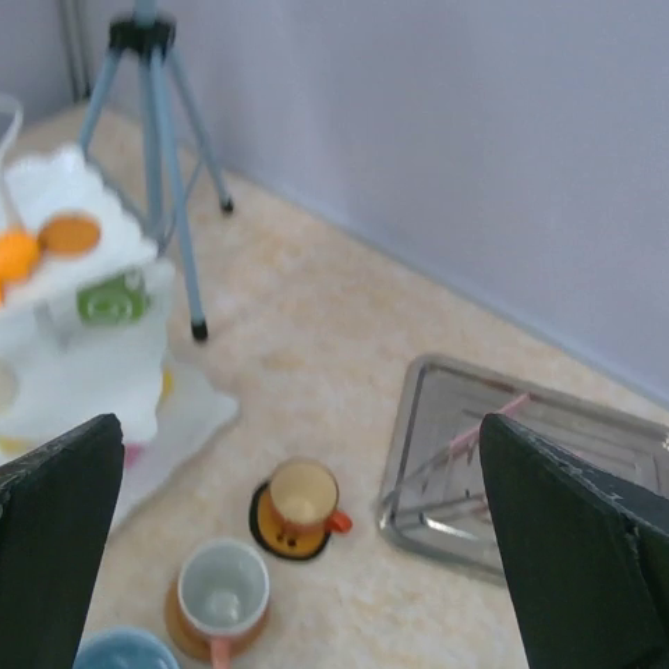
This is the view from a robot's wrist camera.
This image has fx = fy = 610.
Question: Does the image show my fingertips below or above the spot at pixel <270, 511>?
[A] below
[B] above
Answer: [B] above

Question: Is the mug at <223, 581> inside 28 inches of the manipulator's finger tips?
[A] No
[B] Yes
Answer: [B] Yes

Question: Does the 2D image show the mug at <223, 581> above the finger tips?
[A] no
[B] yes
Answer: [A] no

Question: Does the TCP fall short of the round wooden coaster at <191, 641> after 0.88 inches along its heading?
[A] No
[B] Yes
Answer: [B] Yes

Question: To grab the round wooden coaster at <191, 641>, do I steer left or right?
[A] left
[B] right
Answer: [A] left

